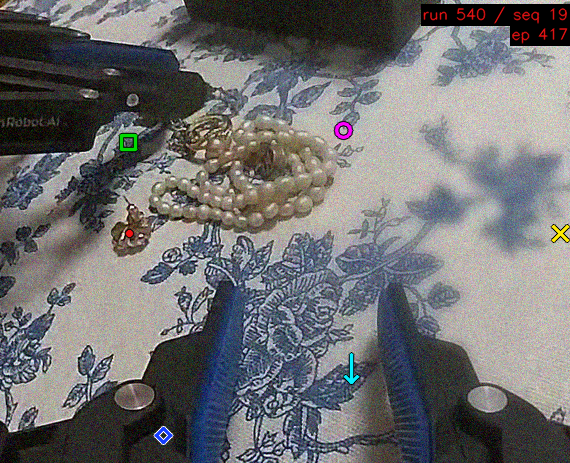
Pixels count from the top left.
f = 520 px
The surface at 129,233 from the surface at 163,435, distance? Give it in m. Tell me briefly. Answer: Close to 0.113 m.
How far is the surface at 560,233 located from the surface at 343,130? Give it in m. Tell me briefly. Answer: 0.088 m or so.
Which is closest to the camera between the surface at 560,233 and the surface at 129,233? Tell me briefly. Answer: The surface at 560,233 is closer.
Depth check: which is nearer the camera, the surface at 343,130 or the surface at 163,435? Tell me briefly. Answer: The surface at 163,435 is nearer the lens.
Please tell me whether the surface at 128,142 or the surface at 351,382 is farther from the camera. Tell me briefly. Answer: The surface at 128,142 is the farther one.
